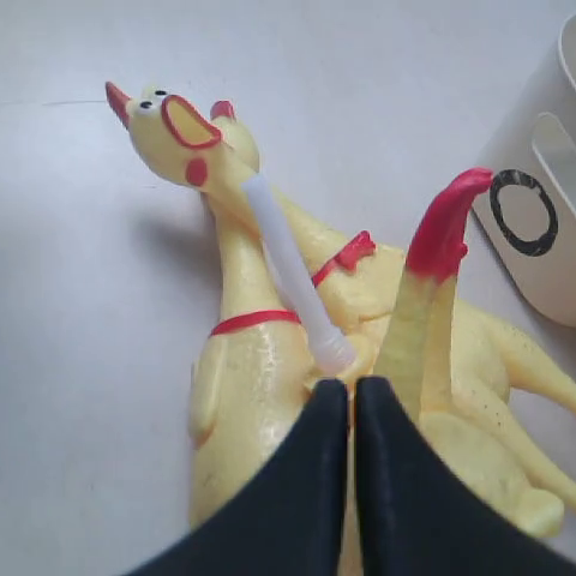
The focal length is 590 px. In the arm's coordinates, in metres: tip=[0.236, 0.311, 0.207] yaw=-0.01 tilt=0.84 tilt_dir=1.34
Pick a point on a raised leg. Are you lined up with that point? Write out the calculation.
Raised leg: pixel (432, 259)
Going straight down, the gripper lands at: (237, 503)
Gap right in the picture ≈ 0.038 m
Gap up in the picture ≈ 0.061 m
Picture right, in the arm's axes = (cos(yaw), sin(yaw)) = (cos(-0.01), sin(-0.01)) = (1.000, -0.010)
Picture up, in the arm's axes = (-sin(yaw), cos(yaw)) = (0.010, 1.000)
Move = gap right × picture right + gap up × picture up = 0.038 × (1.000, -0.010) + 0.061 × (0.010, 1.000) = (0.039, 0.061) m
Target = tip + move = (0.236, 0.311) + (0.039, 0.061) = (0.275, 0.372) m
Length of the move = √(0.039² + 0.061²) = 0.072 m
Lined up (within 0.02 m)? 0.072 ≥ 0.02, so no
